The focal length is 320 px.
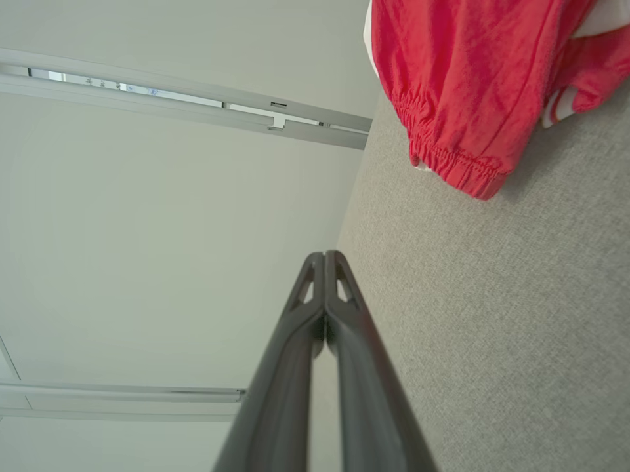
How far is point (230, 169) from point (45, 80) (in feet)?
1.28

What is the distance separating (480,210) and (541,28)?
10.2cm

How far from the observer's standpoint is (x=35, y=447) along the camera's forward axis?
1.07m

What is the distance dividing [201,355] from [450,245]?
1.06 meters

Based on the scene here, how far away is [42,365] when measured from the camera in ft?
3.41

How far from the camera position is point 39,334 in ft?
3.17

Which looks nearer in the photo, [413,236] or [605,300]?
[605,300]

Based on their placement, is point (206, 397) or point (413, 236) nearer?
point (413, 236)

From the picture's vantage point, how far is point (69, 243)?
31.85 inches

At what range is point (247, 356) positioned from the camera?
1.11 meters

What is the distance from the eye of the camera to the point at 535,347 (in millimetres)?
160

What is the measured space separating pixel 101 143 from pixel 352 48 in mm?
571

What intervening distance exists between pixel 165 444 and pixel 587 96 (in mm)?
1435

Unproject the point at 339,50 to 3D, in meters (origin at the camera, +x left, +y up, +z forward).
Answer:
(-0.050, 0.378, 0.654)

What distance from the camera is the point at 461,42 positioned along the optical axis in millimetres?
151

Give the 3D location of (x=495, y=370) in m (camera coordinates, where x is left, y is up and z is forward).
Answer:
(-0.102, -0.076, 0.181)

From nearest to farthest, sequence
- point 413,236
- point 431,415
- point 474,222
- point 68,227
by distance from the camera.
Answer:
point 474,222 → point 431,415 → point 413,236 → point 68,227

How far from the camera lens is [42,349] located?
1.00 metres

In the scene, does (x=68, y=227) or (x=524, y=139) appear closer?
(x=524, y=139)

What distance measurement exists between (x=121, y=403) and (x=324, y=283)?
143.2cm

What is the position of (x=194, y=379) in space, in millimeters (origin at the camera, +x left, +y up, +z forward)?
(427, -512, 1143)

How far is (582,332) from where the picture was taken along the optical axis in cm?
14.0

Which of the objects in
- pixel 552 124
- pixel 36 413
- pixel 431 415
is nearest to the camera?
pixel 552 124
